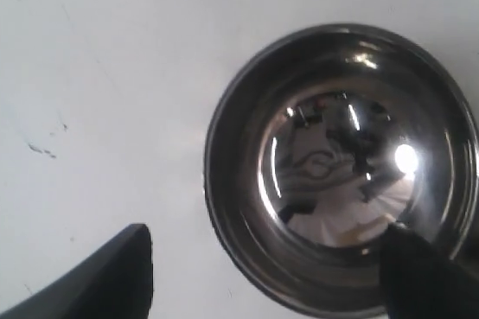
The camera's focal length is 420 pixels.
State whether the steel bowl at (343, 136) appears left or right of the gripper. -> right
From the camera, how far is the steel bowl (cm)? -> 19.2cm
